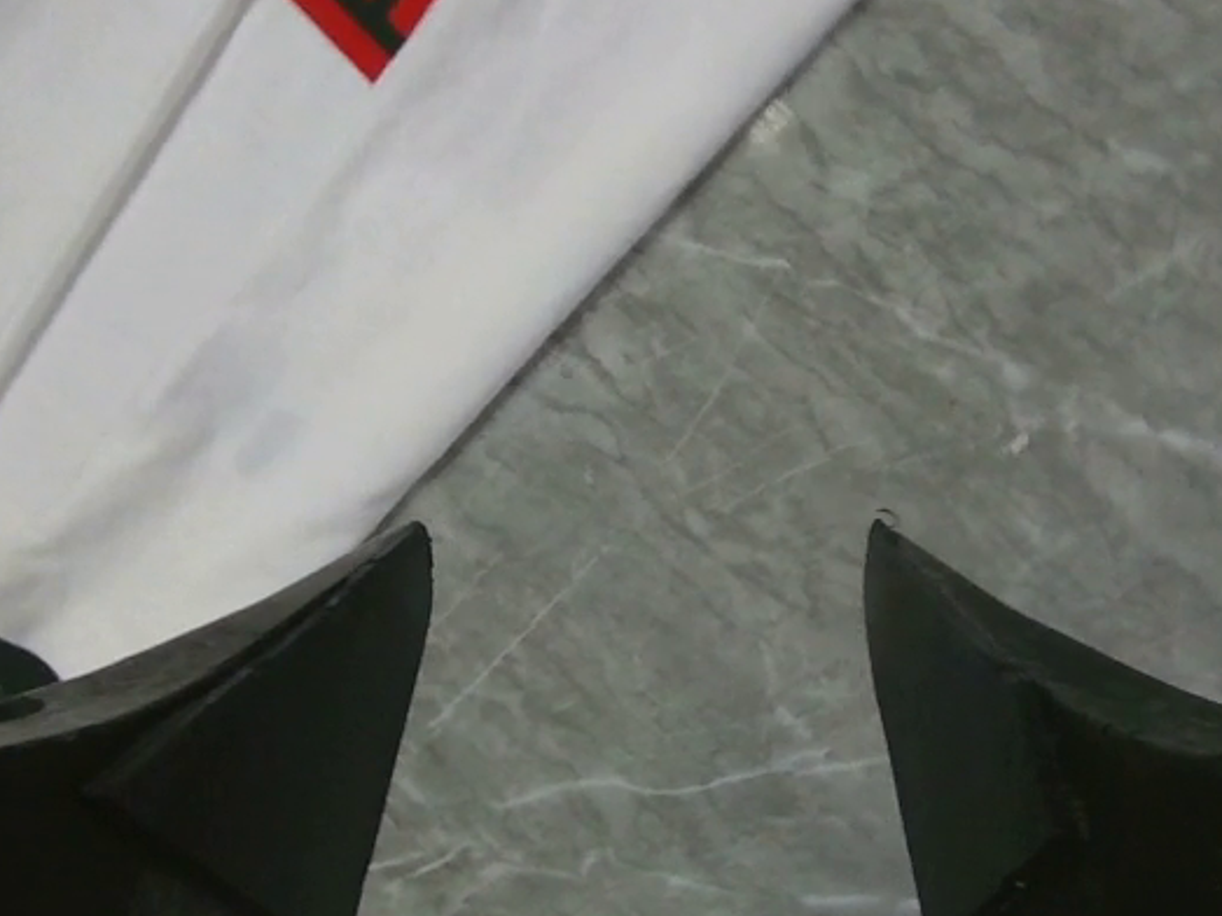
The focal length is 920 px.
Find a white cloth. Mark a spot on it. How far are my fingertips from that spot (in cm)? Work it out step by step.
Where the fingertips would meet: pixel (641, 551), depth ≈ 14.9 cm
White cloth: pixel (342, 253), depth ≈ 29.0 cm
Forward = object depth − fingertip depth = 29.0 − 14.9 = 14.1 cm
Right of the fingertips ≈ -10.0 cm
Down from the fingertips ≈ -7.7 cm
Total distance = √(forward² + right² + down²) = √(14.1² + (-10.0)² + (-7.7)²) = 18.9 cm
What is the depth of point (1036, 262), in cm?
25.6
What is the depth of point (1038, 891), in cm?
7.7
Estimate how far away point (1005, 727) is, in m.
0.084
